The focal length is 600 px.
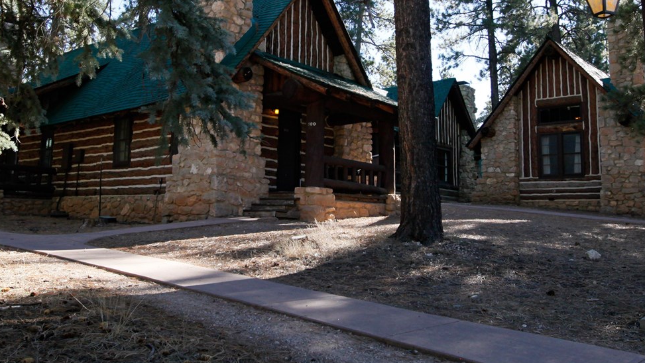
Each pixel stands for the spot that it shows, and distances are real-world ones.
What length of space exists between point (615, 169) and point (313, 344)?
18180mm

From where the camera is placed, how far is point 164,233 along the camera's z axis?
11794 millimetres

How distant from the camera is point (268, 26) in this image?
15.4 metres

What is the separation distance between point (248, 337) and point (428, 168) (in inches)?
211

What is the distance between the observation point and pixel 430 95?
9.81 metres

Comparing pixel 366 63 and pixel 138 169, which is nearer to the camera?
pixel 138 169

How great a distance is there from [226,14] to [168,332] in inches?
467

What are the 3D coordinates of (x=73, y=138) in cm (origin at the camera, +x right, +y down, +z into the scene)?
(-810, -143, 1947)

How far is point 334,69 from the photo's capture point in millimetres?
18726

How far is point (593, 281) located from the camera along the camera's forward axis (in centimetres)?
759

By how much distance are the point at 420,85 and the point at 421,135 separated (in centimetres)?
83

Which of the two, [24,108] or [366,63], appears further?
[366,63]

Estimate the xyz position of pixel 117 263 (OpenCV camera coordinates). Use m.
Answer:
(-2.77, 1.10, 8.19)

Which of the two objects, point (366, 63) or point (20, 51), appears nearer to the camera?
point (20, 51)

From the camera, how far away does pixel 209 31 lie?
18.3ft

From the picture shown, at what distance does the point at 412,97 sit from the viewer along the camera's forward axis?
382 inches

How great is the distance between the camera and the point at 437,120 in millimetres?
25807

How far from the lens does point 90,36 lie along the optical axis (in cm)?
696

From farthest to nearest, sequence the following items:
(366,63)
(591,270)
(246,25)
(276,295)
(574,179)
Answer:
(366,63)
(574,179)
(246,25)
(591,270)
(276,295)

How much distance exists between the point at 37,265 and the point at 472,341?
5678 mm

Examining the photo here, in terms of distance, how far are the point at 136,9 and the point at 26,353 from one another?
325 centimetres

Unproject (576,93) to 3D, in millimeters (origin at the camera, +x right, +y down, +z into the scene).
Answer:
(9235, -3208, 21715)

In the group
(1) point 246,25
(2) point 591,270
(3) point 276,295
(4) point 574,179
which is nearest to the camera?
(3) point 276,295
